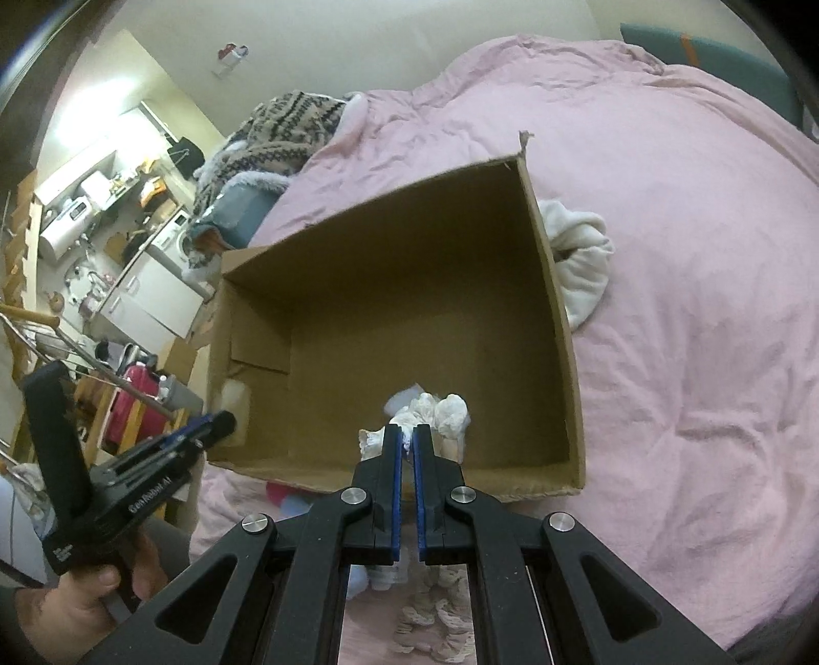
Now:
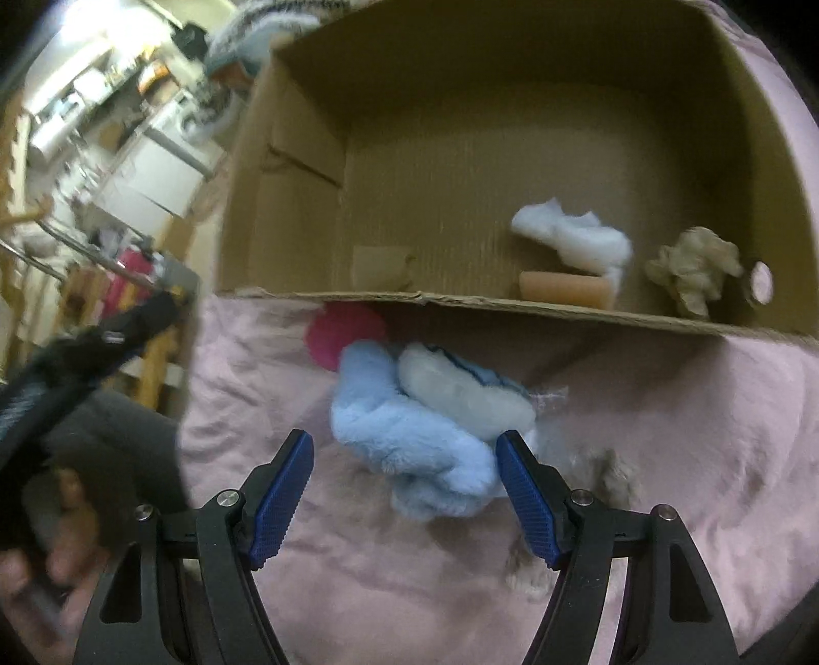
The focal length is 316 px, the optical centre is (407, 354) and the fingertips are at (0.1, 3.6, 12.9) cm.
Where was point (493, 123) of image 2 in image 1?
[384, 319]
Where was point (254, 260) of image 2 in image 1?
[227, 446]
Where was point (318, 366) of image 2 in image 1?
[274, 505]
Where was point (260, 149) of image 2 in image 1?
[224, 358]
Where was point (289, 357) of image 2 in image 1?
[261, 496]
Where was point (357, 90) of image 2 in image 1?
[290, 297]
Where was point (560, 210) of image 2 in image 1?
[422, 391]
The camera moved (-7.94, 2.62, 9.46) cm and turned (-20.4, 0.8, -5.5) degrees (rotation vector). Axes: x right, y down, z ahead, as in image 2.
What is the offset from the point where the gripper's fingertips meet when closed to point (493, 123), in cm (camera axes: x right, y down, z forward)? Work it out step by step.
Match in image 1: (384, 319)
Lens distortion: too large to triangulate
Depth: about 16.9 cm
Right of the camera: about 5.9 cm
Down from the camera: about -16.0 cm
Offset = (right, down, depth) - fingertips = (5.9, -16.0, 16.9) - (0.1, 3.6, 12.9) = (5.8, -19.6, 4.0) cm
Between the fingers? no
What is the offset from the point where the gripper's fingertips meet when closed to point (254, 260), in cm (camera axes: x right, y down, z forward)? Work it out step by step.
Match in image 1: (227, 446)
Lens distortion: too large to triangulate
Depth: about 16.4 cm
Right of the camera: about -9.0 cm
Down from the camera: about -5.6 cm
Offset = (right, down, depth) - fingertips = (-9.0, -5.6, 16.4) - (0.1, 3.6, 12.9) = (-9.1, -9.2, 3.5) cm
Between the fingers? no
